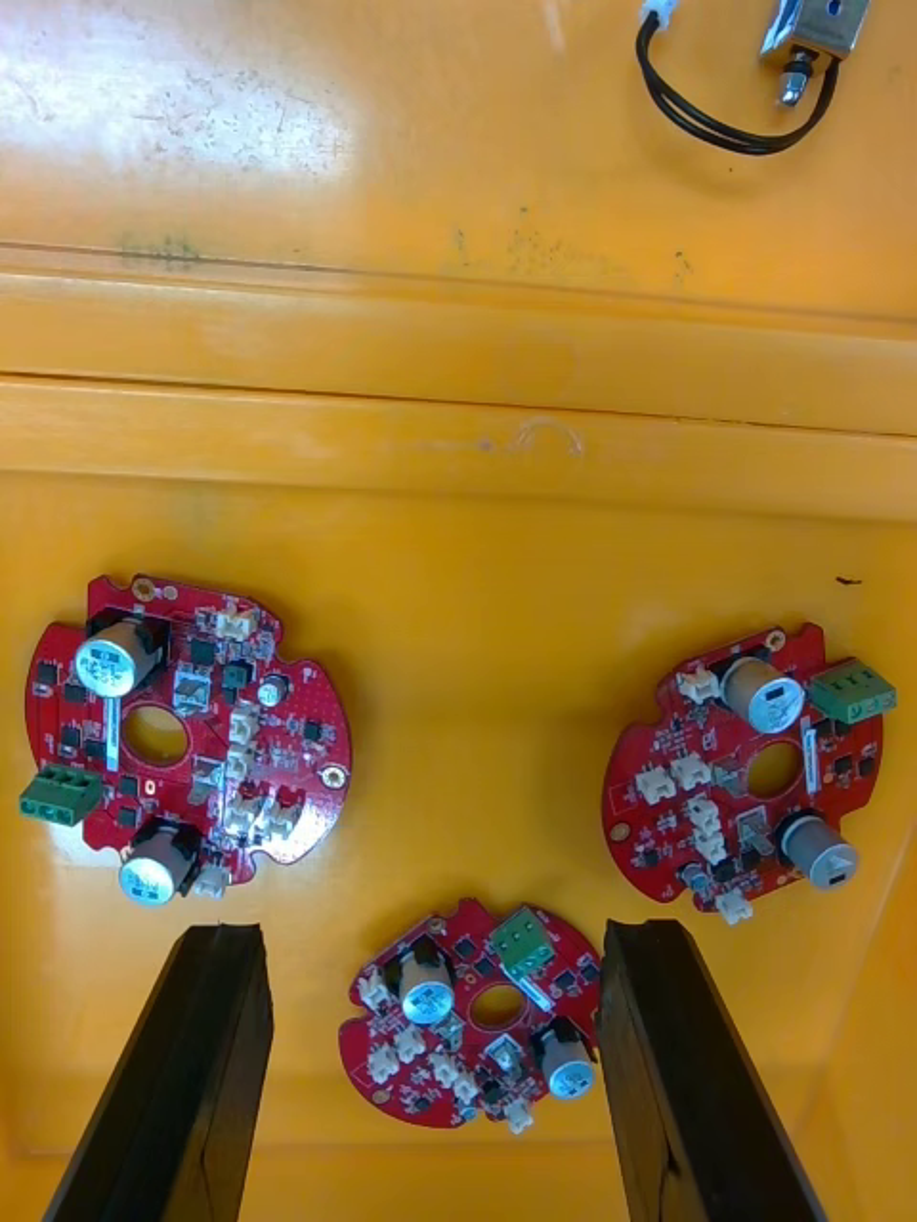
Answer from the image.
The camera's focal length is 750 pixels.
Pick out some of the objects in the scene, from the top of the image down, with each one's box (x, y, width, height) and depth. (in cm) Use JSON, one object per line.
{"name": "red circuit board", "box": [25, 575, 327, 309], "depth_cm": 19.4}
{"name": "red circuit board", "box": [602, 624, 281, 287], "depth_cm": 22.7}
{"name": "red circuit board", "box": [338, 899, 262, 229], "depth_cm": 25.0}

